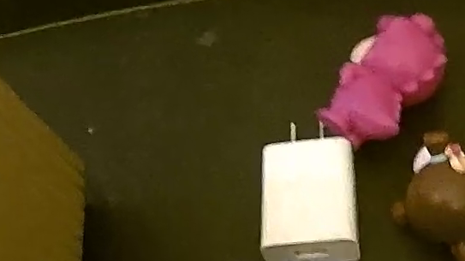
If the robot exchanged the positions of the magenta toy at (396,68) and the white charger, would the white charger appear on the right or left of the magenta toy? right
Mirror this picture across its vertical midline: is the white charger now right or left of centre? left
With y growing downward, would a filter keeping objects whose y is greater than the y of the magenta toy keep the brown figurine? yes
